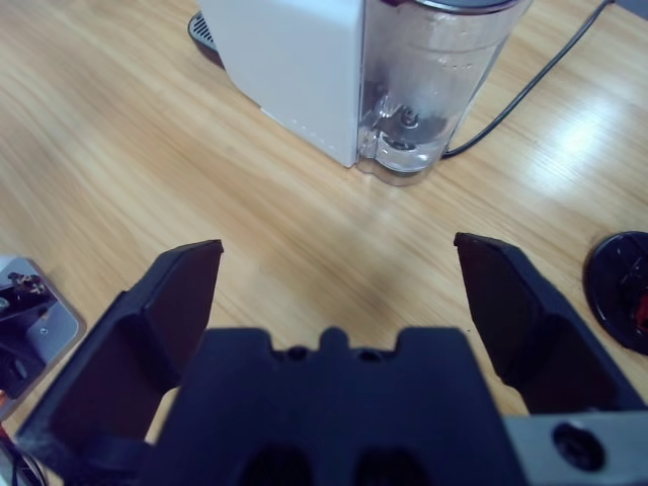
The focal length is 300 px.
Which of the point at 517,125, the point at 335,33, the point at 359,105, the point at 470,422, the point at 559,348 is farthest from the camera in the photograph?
the point at 517,125

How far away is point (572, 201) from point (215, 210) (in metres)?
0.348

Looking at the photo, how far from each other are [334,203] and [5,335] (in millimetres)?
301

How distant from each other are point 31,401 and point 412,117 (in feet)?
1.259

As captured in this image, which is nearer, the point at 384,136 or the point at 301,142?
the point at 384,136

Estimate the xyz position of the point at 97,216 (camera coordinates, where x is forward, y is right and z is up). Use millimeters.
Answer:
(299, -235, 41)

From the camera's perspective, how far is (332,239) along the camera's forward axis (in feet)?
0.931

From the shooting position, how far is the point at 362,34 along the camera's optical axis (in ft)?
0.582

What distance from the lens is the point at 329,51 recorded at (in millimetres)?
196

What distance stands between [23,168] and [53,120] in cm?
6.5

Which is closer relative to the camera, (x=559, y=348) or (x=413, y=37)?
(x=559, y=348)

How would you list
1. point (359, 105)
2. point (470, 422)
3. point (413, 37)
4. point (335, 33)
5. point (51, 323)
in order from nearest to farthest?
point (470, 422), point (413, 37), point (335, 33), point (359, 105), point (51, 323)

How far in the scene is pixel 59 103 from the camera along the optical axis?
346 millimetres

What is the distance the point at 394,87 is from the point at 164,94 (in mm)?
285

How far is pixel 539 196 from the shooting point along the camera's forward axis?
291 mm

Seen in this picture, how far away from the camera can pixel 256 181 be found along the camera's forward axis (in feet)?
1.002

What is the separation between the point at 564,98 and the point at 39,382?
581mm

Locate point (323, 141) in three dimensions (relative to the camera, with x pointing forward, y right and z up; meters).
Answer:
(0.291, -0.009, 0.113)

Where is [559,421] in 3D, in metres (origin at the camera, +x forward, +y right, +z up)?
(0.046, 0.036, -0.026)

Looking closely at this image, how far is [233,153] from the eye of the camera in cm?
31.7

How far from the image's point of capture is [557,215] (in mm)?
284

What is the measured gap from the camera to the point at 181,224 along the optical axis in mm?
293
